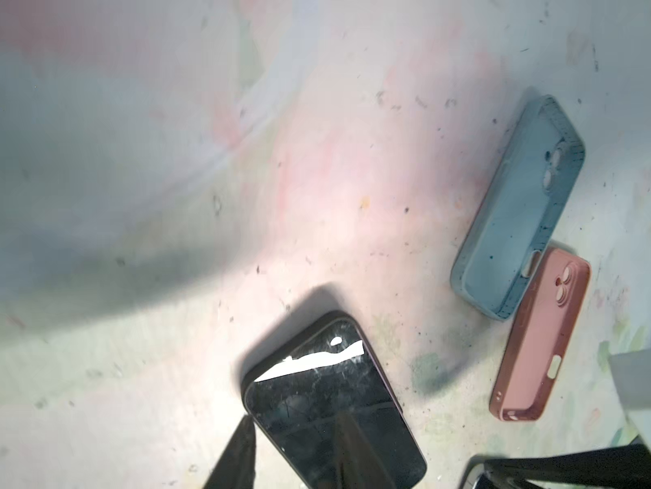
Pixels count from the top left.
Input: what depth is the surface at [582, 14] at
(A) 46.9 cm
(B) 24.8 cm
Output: B
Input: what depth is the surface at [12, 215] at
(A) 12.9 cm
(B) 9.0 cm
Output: B
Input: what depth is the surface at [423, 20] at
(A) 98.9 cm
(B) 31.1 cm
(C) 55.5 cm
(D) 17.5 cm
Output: D
